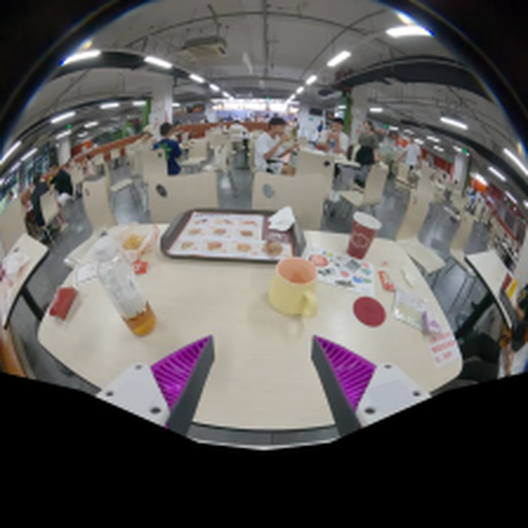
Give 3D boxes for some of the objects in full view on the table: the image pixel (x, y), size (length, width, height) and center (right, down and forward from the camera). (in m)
- yellow mug: [293, 286]; [0.102, 0.101, 0.089]; [0.067, 0.051, 0.424] m

